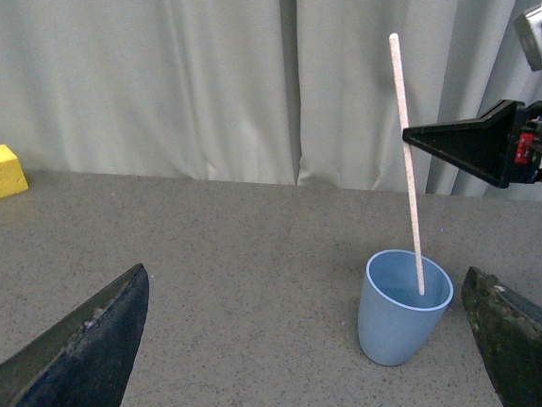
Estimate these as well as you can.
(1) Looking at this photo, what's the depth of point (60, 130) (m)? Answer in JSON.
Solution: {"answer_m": 0.65}
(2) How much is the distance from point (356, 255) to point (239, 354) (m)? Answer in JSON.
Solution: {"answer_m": 0.23}
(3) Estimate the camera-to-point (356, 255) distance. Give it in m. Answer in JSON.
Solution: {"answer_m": 0.53}
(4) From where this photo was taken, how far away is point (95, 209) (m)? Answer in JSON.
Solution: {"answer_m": 0.59}
